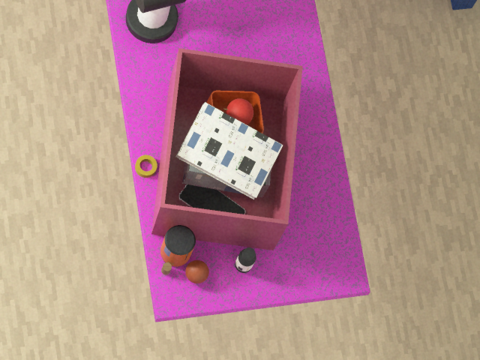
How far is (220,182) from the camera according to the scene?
431.5 centimetres

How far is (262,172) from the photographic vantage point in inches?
168.50

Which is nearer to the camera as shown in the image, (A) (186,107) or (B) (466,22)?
(A) (186,107)

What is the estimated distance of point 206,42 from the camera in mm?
4552

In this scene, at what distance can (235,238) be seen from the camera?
4338mm

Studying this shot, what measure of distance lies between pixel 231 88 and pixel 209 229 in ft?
1.30

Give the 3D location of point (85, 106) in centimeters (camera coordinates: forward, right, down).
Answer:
(527.1, -45.2, -21.5)

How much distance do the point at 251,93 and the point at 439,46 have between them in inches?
49.94

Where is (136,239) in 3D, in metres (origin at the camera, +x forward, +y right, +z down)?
(5.165, -0.295, 0.170)

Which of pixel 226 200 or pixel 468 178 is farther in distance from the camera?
pixel 468 178

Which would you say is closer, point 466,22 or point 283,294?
point 283,294

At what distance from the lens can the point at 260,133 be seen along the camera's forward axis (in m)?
4.29

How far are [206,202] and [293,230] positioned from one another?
8.85 inches

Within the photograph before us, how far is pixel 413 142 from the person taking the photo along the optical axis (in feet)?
17.65

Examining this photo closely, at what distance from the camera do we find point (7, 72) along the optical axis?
5.27 meters

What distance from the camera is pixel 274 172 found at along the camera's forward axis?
4465mm

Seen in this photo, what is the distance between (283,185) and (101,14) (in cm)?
129.0
